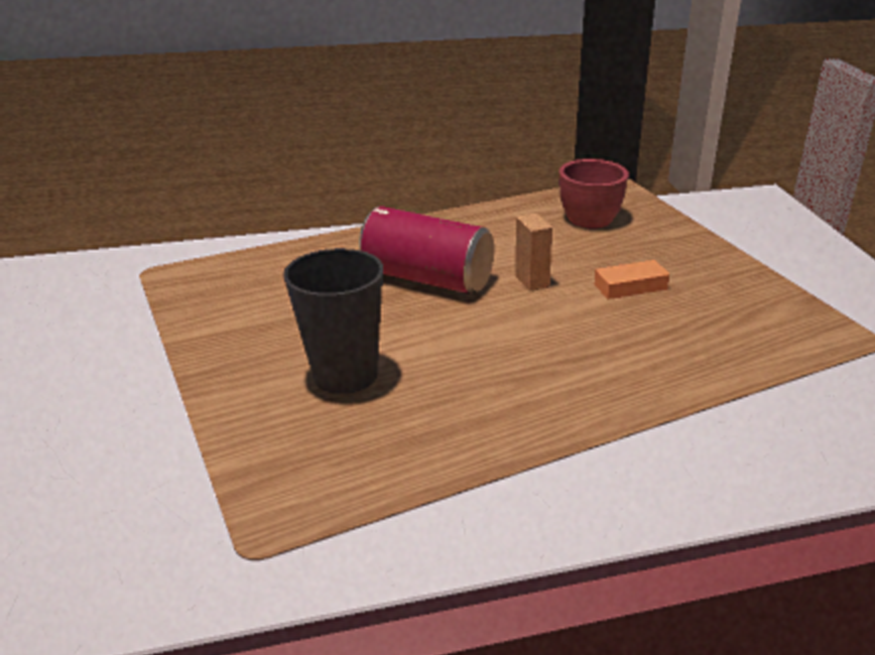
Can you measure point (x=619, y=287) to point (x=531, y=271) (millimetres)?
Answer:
89 mm.
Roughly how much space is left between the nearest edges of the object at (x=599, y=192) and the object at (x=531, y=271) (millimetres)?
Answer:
109 mm.
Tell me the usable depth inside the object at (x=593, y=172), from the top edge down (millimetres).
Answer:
52 mm.
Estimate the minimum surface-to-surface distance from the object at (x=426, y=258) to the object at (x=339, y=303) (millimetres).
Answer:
115 mm.
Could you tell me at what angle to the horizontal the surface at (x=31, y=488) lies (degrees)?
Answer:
0 deg.
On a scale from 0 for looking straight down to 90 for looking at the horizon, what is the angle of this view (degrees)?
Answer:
58 deg.
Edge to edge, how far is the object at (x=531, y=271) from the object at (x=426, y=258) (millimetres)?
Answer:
22 mm.
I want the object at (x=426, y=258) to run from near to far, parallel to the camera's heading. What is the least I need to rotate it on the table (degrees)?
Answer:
62 deg.
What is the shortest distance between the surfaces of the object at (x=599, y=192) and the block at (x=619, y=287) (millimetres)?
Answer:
107 mm.
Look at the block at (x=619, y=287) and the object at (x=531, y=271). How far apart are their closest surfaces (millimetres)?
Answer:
46 mm.
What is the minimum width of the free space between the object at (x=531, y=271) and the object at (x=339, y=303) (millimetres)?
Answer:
182 mm.
